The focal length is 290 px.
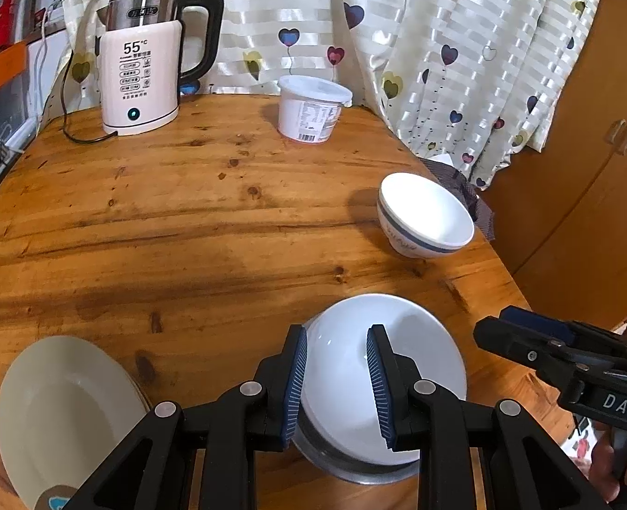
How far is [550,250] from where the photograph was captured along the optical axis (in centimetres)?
72.4

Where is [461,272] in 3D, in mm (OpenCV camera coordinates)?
(180, 21, 314)

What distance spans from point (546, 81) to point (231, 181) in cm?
94.8

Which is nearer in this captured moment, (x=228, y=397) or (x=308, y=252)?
(x=228, y=397)

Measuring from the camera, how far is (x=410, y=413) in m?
0.069

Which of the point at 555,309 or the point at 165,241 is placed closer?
the point at 165,241

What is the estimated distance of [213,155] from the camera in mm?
357

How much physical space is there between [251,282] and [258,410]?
177 mm

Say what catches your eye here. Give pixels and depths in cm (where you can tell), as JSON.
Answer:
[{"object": "white bowl", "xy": [339, 383]}, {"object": "plate", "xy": [66, 414]}, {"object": "metal bowl", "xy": [364, 472], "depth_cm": 12.9}]

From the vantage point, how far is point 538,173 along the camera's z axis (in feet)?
2.381

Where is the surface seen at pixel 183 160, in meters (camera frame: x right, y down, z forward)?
(-0.175, -0.126, 0.338)

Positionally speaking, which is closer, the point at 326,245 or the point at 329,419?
the point at 329,419

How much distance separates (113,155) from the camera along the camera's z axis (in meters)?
0.318

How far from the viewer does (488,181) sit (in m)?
0.863

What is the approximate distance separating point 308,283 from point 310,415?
0.139 m

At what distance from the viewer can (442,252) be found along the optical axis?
0.841 feet

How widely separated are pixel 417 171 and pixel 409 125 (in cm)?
34.4

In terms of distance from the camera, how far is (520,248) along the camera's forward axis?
0.842 meters
